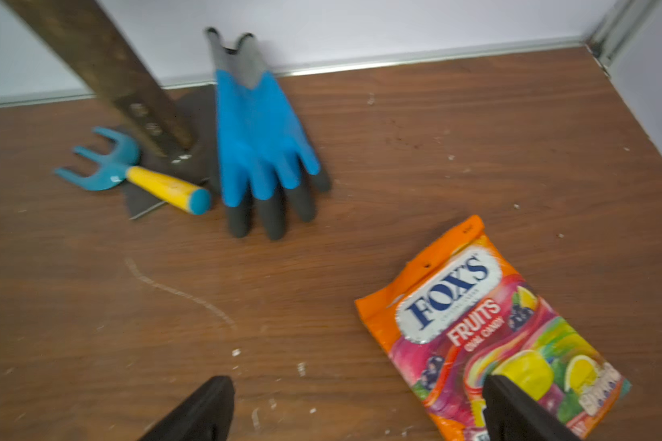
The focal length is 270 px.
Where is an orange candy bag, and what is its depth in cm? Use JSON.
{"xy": [459, 321], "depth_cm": 21.3}
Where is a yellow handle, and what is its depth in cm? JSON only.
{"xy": [186, 195], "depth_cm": 26.4}
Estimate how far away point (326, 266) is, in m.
0.26
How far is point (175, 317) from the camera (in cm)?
24.6
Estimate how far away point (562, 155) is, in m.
0.30
